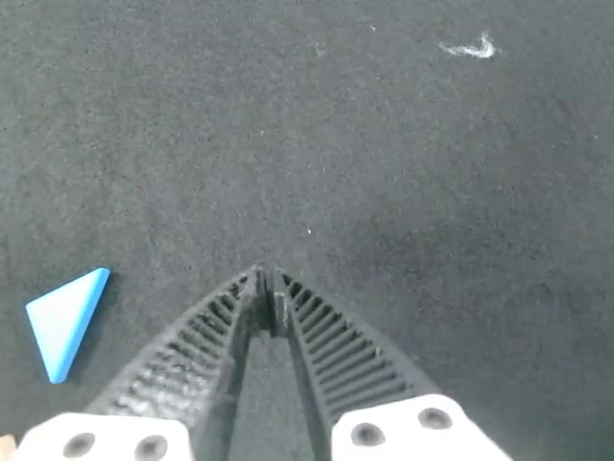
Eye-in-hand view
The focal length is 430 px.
Of point 580,402 and point 435,70, the shallower in depth is point 580,402.
From where the picture was taken, point 68,17 is about 211 mm away.
Point 121,89 lies at roughly 201 mm from the camera.
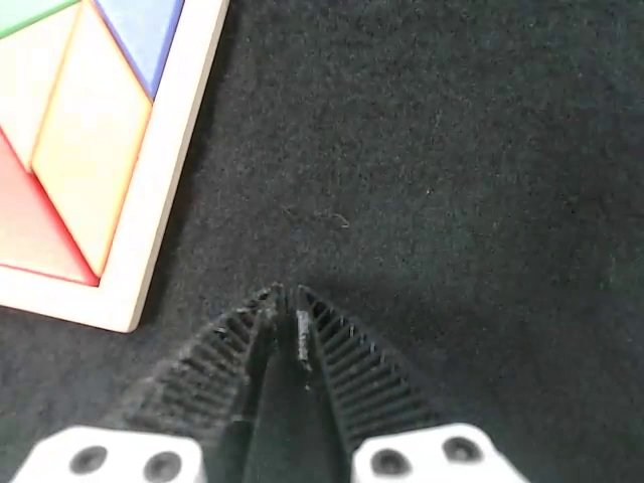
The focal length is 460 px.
From where the picture was taken, point 263,126 is about 137 mm away.
Point 474,29 lies at roughly 144 mm from the camera.
